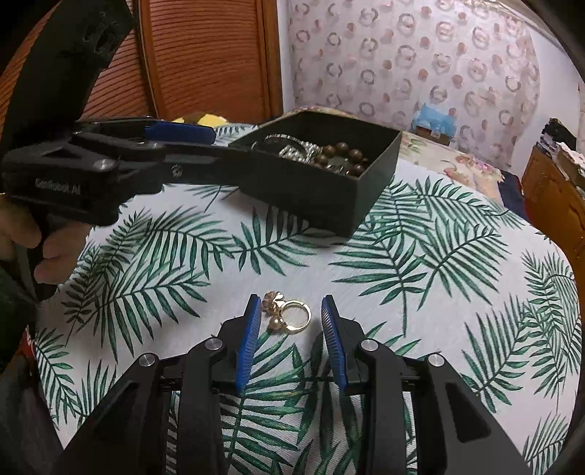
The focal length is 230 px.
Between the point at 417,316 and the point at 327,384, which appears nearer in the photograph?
the point at 327,384

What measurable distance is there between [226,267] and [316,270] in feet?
0.222

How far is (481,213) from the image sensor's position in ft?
0.615

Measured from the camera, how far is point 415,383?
0.063 metres

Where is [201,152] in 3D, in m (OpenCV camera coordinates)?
(-0.039, -0.041, 0.086)

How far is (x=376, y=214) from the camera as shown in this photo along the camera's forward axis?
0.194 meters

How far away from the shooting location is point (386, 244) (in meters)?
0.170

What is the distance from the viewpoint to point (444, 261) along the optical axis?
0.504 feet

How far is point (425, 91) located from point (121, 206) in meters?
2.101

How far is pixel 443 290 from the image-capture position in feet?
0.452

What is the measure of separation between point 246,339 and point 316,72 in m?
2.304

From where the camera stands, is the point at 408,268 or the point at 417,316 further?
the point at 408,268

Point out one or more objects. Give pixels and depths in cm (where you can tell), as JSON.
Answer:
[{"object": "leaf-print bench", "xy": [421, 321], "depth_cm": 12.5}, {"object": "gold ring", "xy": [297, 317]}]

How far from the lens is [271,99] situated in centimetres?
119.8

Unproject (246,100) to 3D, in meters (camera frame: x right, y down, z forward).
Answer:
(-0.247, -0.806, 1.036)

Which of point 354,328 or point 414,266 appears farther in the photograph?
point 414,266

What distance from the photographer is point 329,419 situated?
94 millimetres

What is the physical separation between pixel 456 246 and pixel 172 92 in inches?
40.44
